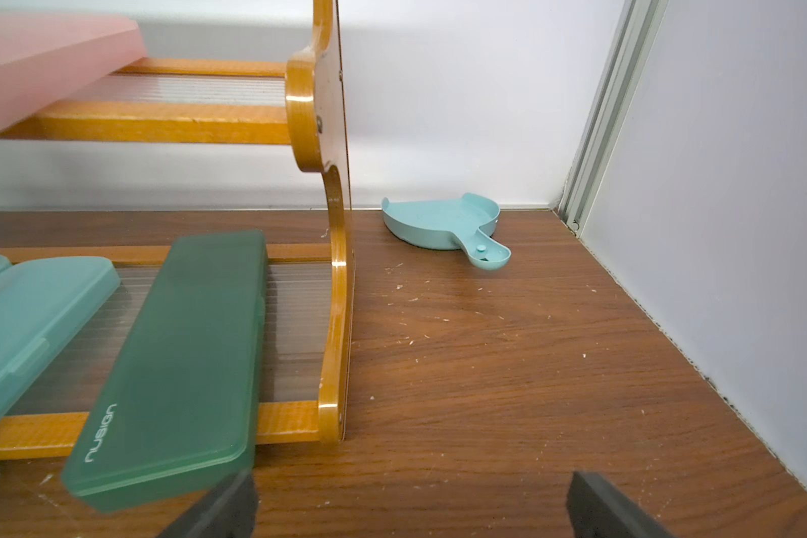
[INFO] side offset from the gripper to the dark green case @ [169, 428] (centimeters; count right as positive): -11
[INFO] the dark green case @ [169, 428] approach depth from the fingertips (centimeters): 6
[INFO] the teal case @ [21, 335] lateral offset from the jaws (centimeters; positive means right): -24
[INFO] gripper advance to level with the teal case @ [21, 335] (centimeters): 12
